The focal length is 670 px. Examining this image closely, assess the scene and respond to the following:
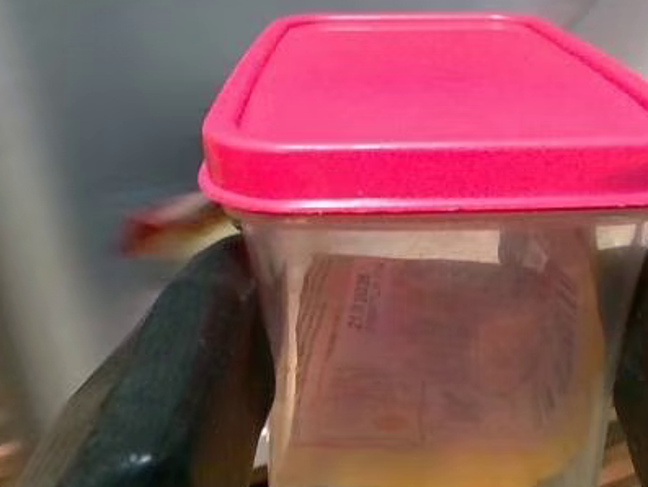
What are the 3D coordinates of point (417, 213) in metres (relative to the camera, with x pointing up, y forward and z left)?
(0.003, 0.074, -0.011)

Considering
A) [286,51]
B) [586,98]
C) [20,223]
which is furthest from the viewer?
[20,223]

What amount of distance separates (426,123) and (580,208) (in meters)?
0.021

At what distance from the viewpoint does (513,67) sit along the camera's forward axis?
112mm

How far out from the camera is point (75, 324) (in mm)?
248

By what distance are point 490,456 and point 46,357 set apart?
0.191 m

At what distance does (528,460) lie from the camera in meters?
0.105

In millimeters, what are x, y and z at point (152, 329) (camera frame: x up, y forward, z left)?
(-9, 75, 18)

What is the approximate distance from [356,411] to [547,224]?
44 mm

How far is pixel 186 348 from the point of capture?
0.232 feet

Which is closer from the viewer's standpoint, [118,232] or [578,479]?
[578,479]

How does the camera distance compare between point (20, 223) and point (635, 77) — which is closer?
point (635, 77)

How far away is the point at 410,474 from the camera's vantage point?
10.9cm

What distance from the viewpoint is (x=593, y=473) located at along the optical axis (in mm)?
104

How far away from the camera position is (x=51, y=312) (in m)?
0.240

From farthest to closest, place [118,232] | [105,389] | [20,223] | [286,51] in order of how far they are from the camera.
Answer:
1. [118,232]
2. [20,223]
3. [286,51]
4. [105,389]

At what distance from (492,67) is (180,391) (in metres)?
0.078

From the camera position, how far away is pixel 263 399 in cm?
9.6

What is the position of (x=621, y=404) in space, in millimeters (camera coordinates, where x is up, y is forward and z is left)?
(-24, 96, -44)

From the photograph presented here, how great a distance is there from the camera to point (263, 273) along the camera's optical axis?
0.284 feet

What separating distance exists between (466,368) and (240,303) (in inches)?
1.42

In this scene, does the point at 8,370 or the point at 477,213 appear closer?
the point at 477,213

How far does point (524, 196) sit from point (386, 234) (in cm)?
1.8
